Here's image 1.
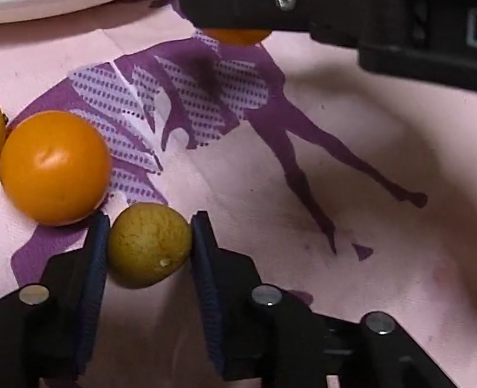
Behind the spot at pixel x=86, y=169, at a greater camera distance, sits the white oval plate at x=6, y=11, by 2 cm.
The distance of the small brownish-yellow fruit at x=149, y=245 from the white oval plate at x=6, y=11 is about 12 cm.
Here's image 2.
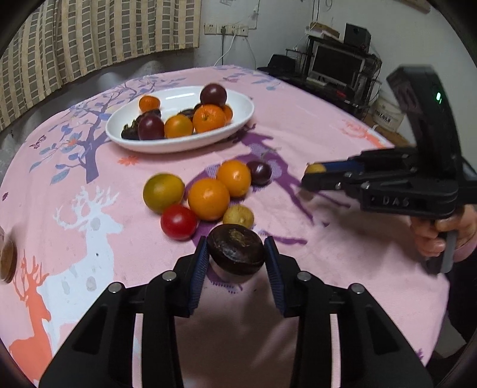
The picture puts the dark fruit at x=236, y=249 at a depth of 10 cm.
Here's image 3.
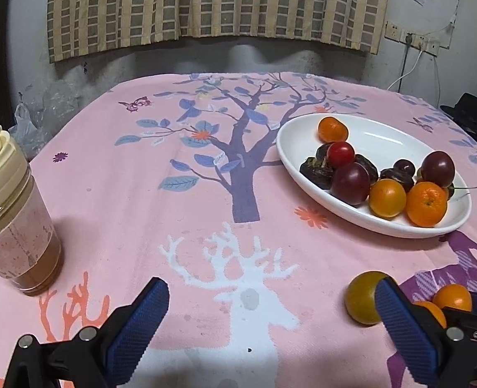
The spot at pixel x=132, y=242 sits 21 cm from the camera.
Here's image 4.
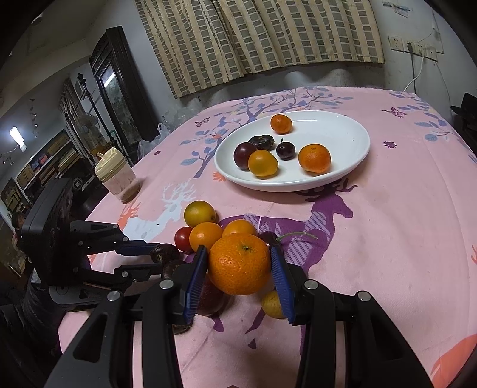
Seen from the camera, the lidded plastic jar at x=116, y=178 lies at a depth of 34 cm.
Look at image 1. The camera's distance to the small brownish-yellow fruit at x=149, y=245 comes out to 11 cm.
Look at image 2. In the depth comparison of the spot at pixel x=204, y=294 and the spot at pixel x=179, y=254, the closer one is the spot at pixel x=204, y=294.
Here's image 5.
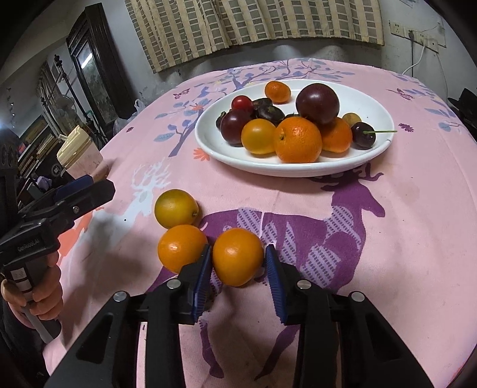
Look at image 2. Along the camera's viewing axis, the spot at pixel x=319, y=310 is 5 cm out.
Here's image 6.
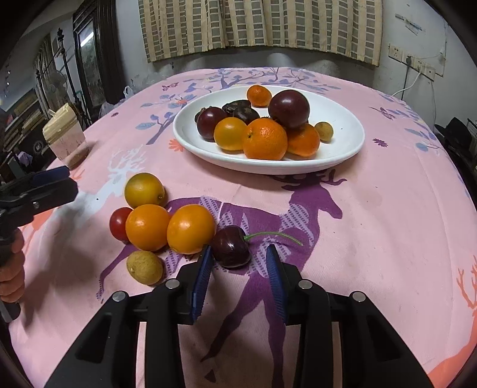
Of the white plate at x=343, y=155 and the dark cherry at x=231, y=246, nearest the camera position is the dark cherry.
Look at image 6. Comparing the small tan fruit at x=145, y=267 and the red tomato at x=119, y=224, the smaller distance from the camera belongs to the small tan fruit.
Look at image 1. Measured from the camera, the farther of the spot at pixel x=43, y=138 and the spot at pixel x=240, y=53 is the spot at pixel x=240, y=53.
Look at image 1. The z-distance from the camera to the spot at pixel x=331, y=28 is 7 cm.
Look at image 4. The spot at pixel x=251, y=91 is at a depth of 104 cm.
